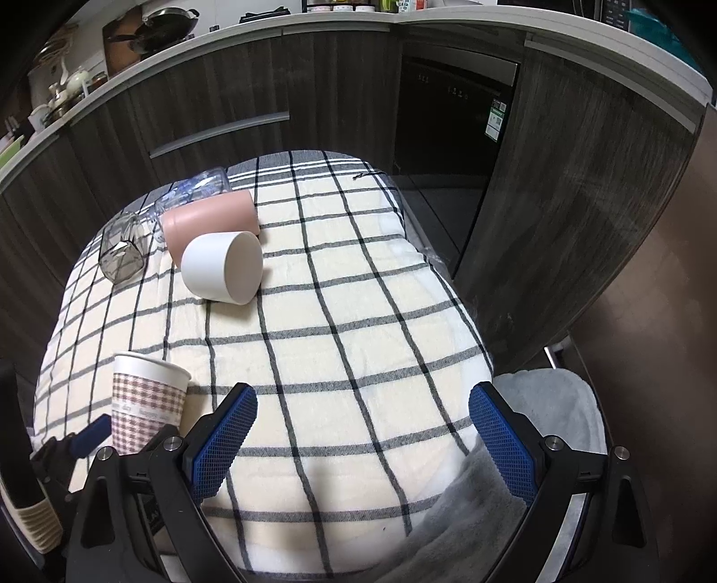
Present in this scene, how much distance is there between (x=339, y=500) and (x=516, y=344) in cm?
48.6

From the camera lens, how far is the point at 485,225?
0.538 meters

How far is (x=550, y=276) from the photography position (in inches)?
14.84

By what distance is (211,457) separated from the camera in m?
0.068

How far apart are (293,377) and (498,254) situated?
0.482 meters

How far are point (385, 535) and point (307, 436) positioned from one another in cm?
9.6

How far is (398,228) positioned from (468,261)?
0.396 m

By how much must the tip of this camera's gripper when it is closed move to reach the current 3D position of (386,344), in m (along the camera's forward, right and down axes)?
(0.103, 0.020, -0.007)

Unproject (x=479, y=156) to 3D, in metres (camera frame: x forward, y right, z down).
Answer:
(0.480, 0.249, -0.321)

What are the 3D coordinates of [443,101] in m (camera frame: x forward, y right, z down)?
(0.529, 0.208, -0.526)

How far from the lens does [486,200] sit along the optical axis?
1.660 ft

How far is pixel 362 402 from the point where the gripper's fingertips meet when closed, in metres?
0.083

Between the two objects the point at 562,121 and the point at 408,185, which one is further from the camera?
the point at 408,185

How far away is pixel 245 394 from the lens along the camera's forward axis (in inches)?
3.84

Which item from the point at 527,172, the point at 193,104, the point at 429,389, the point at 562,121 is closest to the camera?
the point at 429,389

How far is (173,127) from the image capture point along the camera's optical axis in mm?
675

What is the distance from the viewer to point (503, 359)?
1.825 ft

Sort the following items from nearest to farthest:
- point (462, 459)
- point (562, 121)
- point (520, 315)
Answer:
point (462, 459) → point (562, 121) → point (520, 315)

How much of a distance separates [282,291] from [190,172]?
1001 mm

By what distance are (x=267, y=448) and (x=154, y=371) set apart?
0.101 meters

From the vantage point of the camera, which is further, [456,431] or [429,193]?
[429,193]

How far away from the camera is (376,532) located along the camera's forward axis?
14.7 centimetres

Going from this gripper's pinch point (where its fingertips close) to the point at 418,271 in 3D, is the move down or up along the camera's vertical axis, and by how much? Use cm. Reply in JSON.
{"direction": "up", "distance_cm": 7.5}

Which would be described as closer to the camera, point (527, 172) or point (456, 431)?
point (456, 431)

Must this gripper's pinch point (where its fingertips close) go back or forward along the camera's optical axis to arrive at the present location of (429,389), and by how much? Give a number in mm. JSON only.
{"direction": "forward", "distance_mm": 81}

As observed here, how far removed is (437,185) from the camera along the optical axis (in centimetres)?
71.8

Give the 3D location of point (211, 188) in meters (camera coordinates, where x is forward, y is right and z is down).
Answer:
(0.280, -0.185, -0.149)
